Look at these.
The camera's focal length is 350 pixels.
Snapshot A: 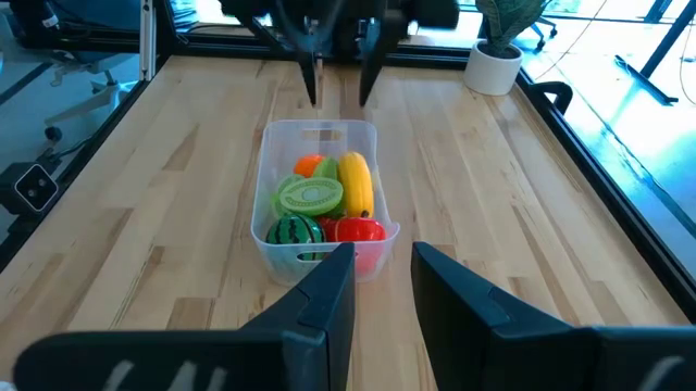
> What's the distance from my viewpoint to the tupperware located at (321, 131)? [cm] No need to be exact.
46 centimeters
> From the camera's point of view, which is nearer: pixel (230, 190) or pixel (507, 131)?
Pixel (230, 190)
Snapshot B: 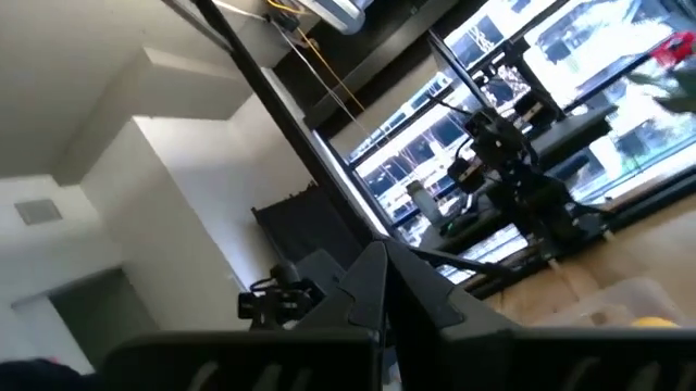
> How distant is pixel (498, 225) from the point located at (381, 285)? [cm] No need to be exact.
116 centimeters
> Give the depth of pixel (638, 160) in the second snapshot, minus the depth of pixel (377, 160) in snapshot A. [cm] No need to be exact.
258 centimeters
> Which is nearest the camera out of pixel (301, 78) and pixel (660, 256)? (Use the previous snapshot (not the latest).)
Pixel (660, 256)
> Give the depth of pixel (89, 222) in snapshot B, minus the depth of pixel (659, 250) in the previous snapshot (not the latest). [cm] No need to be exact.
323 centimeters
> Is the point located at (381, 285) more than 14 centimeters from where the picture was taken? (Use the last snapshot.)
No
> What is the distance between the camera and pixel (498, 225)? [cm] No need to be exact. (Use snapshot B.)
114 centimeters
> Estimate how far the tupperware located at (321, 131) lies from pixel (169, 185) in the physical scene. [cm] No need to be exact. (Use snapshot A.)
20 centimeters
